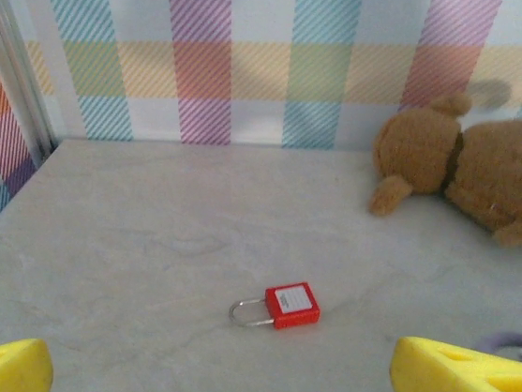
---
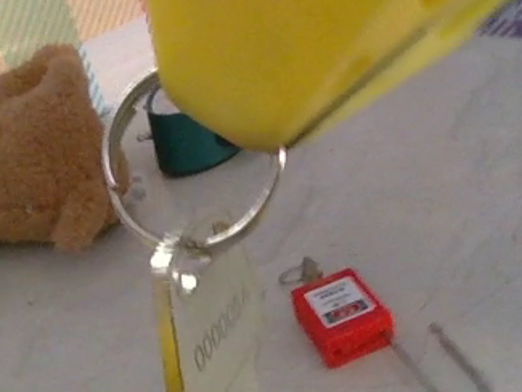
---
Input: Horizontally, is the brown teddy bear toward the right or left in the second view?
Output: Left.
